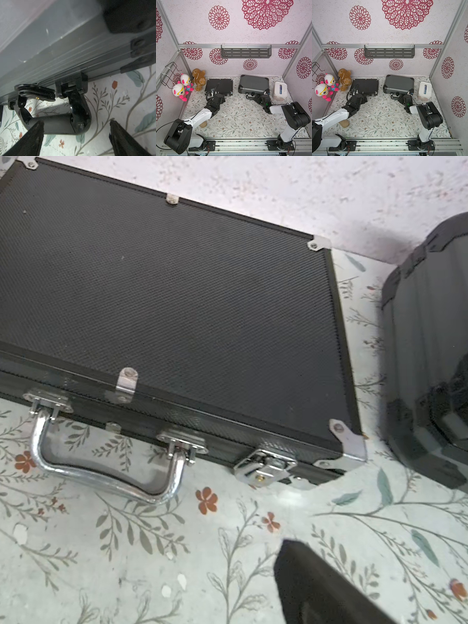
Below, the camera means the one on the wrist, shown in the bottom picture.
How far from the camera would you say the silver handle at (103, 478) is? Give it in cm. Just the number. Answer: 21
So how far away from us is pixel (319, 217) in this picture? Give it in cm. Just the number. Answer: 46
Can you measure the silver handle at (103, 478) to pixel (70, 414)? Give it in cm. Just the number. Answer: 5
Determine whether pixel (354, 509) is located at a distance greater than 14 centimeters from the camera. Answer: Yep
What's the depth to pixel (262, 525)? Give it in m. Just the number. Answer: 0.26
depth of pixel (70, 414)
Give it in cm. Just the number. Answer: 23
